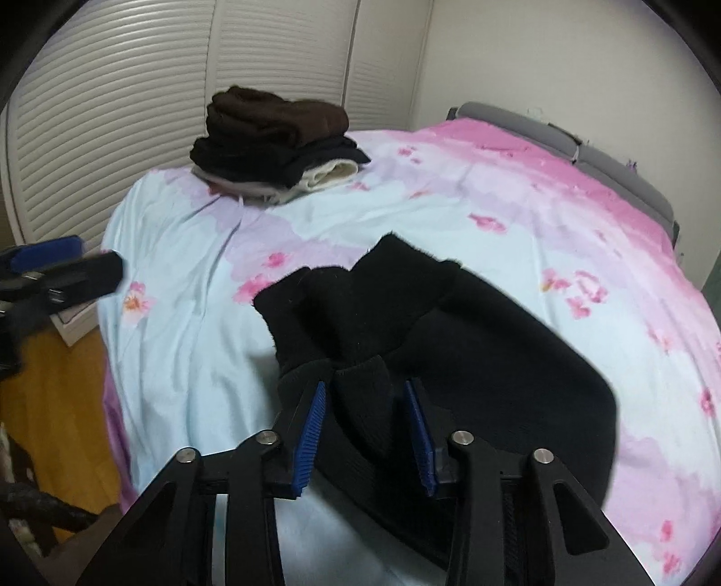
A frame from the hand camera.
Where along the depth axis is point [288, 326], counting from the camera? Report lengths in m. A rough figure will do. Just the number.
0.15
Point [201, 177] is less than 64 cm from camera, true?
Yep
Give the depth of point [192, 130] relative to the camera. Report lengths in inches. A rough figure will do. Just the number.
31
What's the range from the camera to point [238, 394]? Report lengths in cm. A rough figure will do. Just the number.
17
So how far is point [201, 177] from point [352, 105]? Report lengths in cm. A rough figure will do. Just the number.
147
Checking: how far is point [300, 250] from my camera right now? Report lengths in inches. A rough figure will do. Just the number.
13
